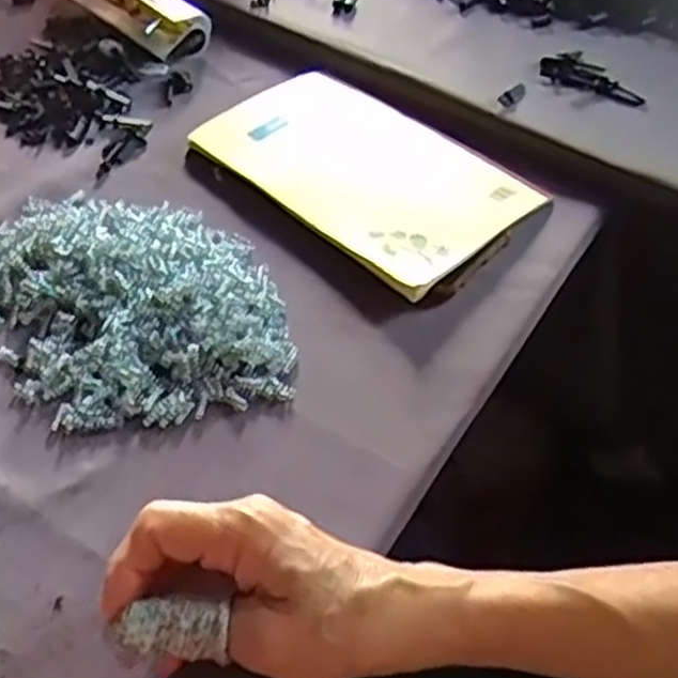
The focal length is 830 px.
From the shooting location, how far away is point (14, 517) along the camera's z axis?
0.39 meters

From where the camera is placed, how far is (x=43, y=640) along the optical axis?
1.180 ft

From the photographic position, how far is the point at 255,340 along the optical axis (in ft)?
1.49

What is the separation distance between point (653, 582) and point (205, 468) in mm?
208

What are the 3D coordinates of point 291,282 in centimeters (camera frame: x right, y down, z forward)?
(-2.8, -3.3, 49.2)

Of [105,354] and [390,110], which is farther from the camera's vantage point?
[390,110]

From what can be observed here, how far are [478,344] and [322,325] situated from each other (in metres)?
0.09

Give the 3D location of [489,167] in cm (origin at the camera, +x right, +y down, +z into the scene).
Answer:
(10.2, -11.7, 55.9)

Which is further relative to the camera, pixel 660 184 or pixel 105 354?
pixel 660 184

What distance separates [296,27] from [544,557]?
1.795 ft

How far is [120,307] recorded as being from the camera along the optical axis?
1.490 ft

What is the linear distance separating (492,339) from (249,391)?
0.460 feet

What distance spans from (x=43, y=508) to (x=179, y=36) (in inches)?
15.78

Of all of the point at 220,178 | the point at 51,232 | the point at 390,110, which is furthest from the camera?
the point at 390,110

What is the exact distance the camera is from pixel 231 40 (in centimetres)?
66.3

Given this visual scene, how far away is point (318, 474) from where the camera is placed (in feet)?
1.37

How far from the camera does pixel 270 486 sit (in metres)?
0.41

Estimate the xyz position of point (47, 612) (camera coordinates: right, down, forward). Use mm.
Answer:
(-126, 117, 367)

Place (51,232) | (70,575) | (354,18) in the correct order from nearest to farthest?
(70,575) → (51,232) → (354,18)

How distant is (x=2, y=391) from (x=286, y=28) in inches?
14.92

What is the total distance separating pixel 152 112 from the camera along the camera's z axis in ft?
1.96

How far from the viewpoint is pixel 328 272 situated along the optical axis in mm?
500
